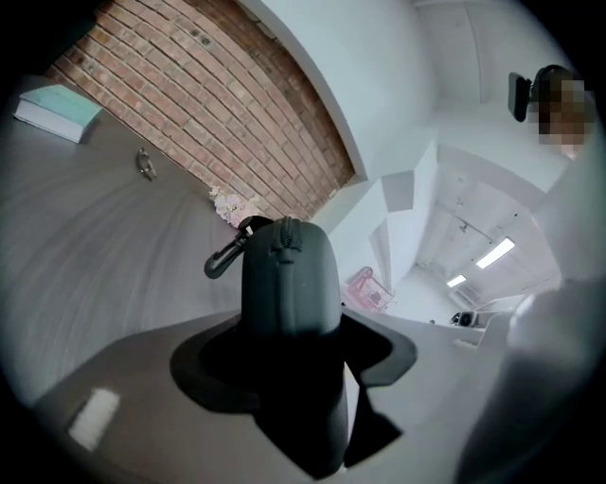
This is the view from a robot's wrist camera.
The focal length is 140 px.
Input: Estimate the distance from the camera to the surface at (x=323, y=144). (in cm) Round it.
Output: About 70 cm.
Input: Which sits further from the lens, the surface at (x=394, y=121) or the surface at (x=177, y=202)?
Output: The surface at (x=394, y=121).
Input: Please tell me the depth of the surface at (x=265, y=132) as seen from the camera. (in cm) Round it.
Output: About 53 cm.
